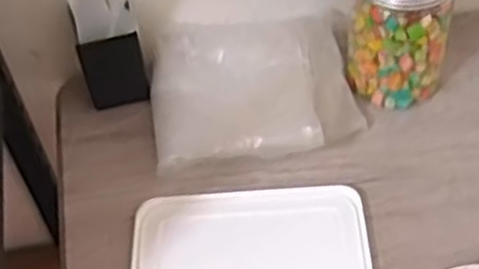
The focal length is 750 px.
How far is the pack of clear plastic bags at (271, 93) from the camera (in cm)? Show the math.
Edge pixels: (152, 116), (366, 117)
Actual size ≈ 19.1 cm
Size in the image = √((366 - 152)² + (117 - 116)²) = 214 px
Depth = focal length · actual size / size in the image = 750 · 19.1 / 214 = 66.9 cm
